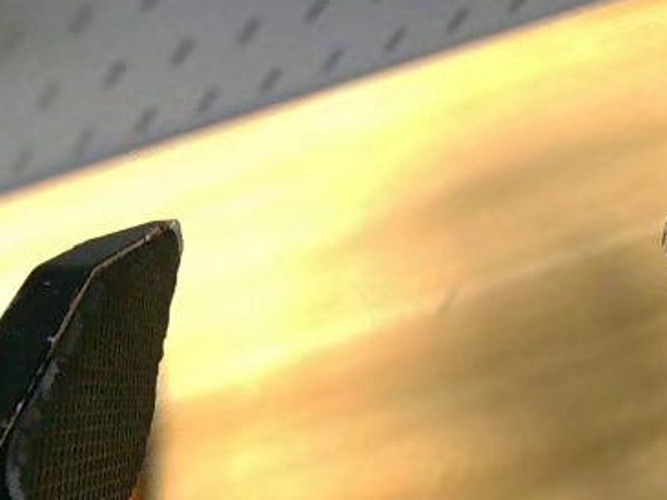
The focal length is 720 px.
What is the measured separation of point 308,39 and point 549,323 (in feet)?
0.405

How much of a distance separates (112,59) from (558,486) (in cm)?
18.5

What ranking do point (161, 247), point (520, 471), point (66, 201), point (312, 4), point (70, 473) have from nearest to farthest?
point (70, 473)
point (161, 247)
point (520, 471)
point (312, 4)
point (66, 201)

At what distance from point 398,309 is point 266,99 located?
9.6cm

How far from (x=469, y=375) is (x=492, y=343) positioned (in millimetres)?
12

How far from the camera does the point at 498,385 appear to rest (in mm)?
203

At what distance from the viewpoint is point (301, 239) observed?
9.54 inches

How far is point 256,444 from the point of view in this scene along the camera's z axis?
0.686ft

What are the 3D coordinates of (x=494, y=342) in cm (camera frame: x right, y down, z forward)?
(4.7, 2.6, 20.9)

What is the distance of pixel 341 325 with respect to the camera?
0.222 meters

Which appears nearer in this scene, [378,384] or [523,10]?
[378,384]

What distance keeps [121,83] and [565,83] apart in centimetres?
15.6

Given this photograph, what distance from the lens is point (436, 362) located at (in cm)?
21.1

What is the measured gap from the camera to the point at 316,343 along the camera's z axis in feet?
0.724

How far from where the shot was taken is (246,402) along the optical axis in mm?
216

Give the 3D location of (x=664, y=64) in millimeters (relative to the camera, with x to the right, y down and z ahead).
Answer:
(118, -66, 245)

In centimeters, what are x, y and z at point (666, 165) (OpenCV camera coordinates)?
(10.7, -2.7, 22.6)

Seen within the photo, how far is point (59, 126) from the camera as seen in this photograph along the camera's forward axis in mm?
253

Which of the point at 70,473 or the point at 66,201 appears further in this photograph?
the point at 66,201

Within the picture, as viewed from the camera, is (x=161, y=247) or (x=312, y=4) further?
(x=312, y=4)

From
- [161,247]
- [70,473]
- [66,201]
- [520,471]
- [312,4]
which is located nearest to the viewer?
[70,473]

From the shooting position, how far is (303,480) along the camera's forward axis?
0.202 m

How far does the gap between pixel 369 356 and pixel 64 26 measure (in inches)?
5.42
